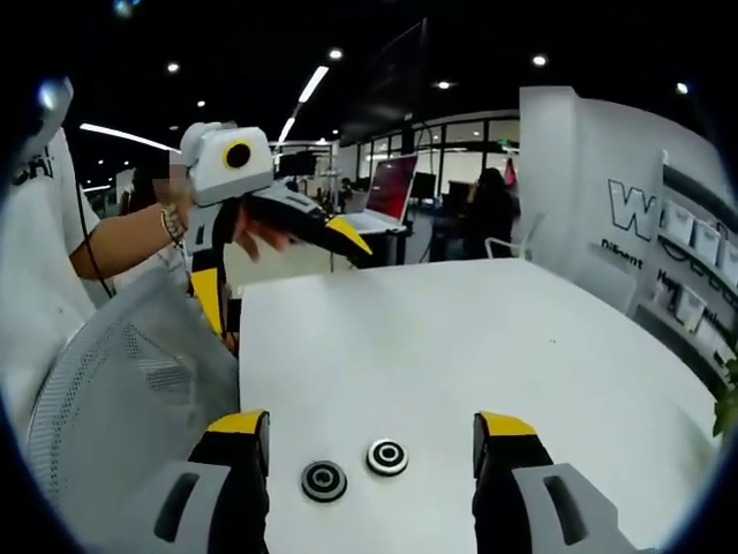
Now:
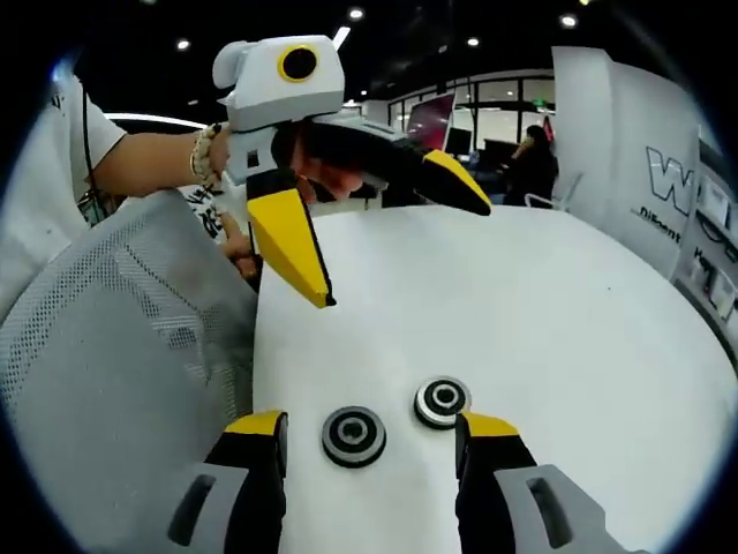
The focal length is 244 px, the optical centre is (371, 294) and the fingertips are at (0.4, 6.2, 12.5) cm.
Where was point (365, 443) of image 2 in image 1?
[332, 486]
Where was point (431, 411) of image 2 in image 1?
[379, 464]
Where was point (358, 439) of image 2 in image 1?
[327, 483]
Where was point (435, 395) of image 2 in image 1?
[381, 452]
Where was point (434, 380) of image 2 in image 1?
[380, 441]
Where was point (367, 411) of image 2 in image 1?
[332, 464]
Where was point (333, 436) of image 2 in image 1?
[309, 481]
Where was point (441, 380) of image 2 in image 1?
[385, 441]
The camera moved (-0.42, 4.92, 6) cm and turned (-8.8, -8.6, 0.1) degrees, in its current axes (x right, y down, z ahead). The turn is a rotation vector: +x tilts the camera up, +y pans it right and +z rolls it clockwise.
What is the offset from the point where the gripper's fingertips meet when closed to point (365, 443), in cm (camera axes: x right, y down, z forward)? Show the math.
Same point in image 1: (332, 486)
Lens distortion: too large to triangulate
Estimated depth: about 13.3 cm
Right of the camera: about -0.4 cm
Down from the camera: about 9.4 cm
From the fingertips = (right, down, depth) - fingertips = (-0.4, 9.4, 13.3) - (0.4, 6.2, 12.5) = (-0.8, 3.2, 0.8) cm
Is that point where the fingertips would close? no
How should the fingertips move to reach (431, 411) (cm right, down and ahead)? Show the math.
Same point in image 1: (379, 464)
Lens distortion: too large to triangulate
Estimated depth: about 15.1 cm
Right of the camera: about 4.1 cm
Down from the camera: about 8.1 cm
From the fingertips = (right, down, depth) - fingertips = (4.1, 8.1, 15.1) - (0.4, 6.2, 12.5) = (3.7, 1.9, 2.6) cm
Is that point where the fingertips would close? no
